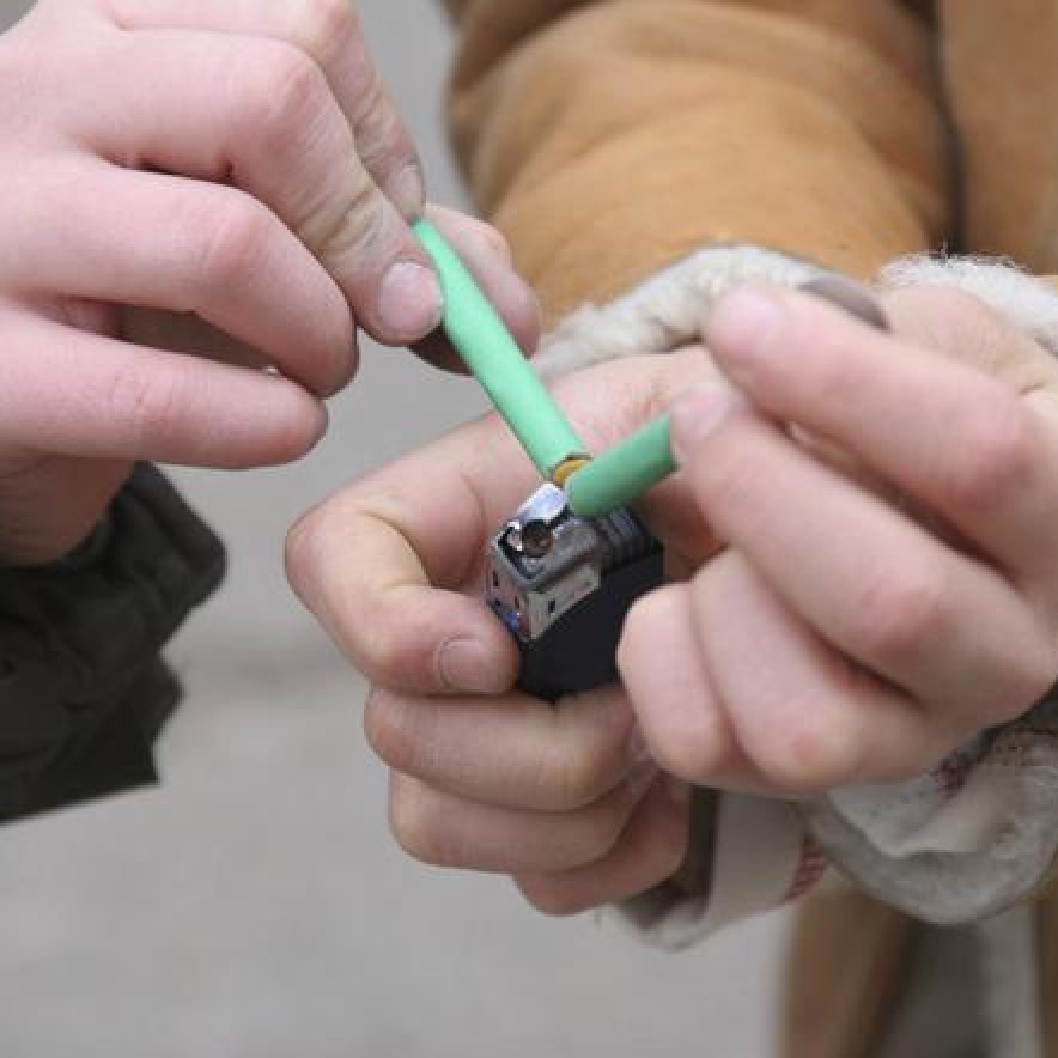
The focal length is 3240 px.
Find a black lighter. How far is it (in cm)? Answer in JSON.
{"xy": [568, 590], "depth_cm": 52.3}
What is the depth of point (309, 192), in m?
0.555
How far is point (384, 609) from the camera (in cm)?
52.6
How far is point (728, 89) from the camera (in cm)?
67.9
